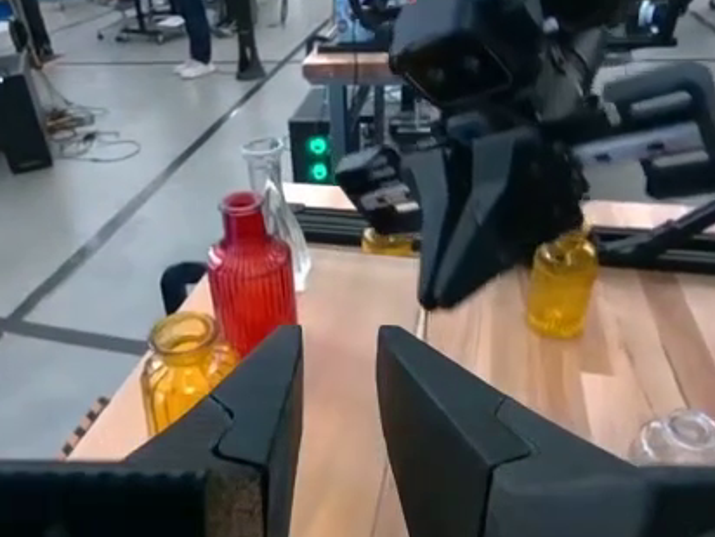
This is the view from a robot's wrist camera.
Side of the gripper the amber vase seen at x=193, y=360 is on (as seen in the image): left
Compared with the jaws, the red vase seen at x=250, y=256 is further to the left in the image.
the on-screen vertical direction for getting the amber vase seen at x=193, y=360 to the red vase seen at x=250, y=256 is up
